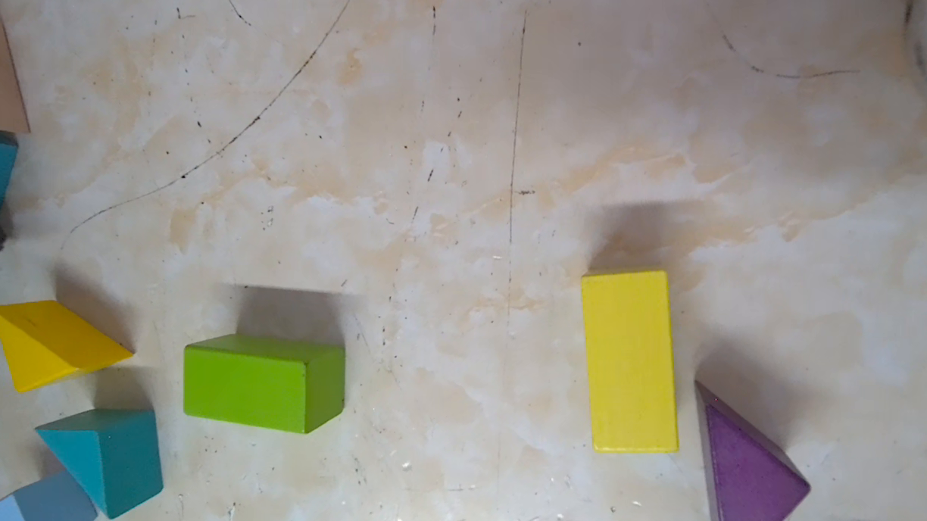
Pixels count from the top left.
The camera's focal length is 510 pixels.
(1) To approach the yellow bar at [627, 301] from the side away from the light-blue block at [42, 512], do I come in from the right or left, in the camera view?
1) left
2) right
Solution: 2) right
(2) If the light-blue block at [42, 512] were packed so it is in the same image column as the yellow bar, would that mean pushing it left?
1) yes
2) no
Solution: 2) no
